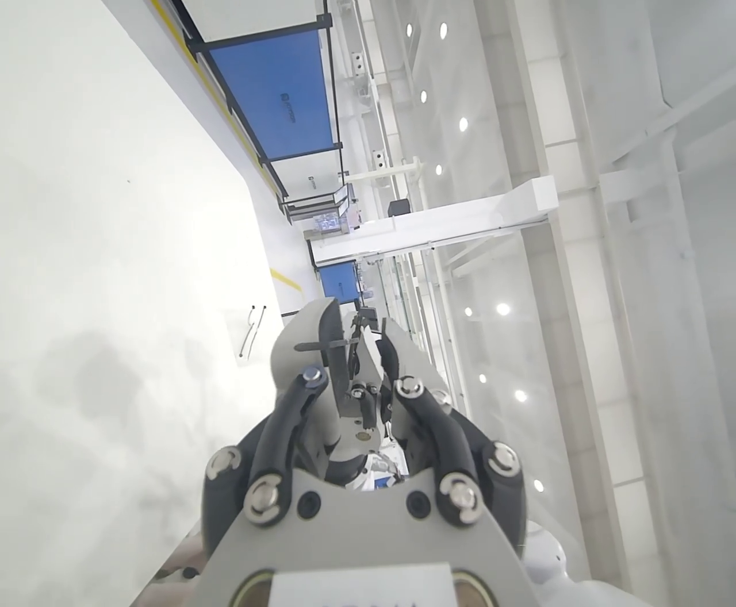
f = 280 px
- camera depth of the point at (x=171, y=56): 122.4 cm
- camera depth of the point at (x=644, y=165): 191.4 cm
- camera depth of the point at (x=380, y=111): 458.5 cm
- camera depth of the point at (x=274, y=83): 177.2 cm
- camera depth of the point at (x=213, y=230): 44.5 cm
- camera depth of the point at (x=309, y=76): 178.3 cm
